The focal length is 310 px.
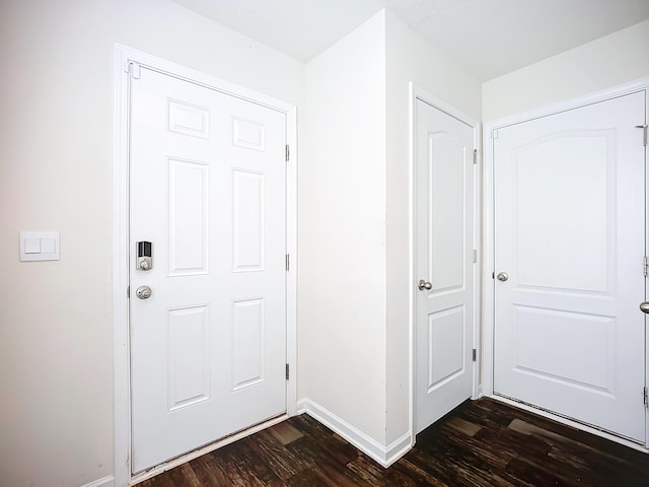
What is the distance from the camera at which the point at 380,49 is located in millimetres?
1721

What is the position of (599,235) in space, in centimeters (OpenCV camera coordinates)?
(174, -5, 198)

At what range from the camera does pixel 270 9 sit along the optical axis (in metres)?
1.69

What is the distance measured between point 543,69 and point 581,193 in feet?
3.01

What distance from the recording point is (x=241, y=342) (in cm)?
192

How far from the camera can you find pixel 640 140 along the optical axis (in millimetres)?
1840

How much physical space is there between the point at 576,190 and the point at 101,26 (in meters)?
2.84

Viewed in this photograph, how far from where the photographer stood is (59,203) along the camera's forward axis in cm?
137

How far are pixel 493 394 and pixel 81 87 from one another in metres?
3.22

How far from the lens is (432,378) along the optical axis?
2.04m

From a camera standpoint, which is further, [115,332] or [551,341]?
[551,341]

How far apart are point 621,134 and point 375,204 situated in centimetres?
158

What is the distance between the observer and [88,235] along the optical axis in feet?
4.71

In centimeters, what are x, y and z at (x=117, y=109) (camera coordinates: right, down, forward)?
(-99, -64, 150)

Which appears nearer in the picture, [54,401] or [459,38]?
[54,401]

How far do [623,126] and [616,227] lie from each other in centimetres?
61

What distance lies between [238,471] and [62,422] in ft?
2.79

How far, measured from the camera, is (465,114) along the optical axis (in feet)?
7.54

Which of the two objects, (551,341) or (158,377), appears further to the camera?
(551,341)

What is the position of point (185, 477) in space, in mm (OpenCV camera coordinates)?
(-703, 1178, 1576)

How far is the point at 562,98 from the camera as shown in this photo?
2.12m

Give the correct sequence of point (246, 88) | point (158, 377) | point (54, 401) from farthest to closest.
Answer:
point (246, 88) > point (158, 377) > point (54, 401)

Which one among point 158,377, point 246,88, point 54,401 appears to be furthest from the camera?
point 246,88
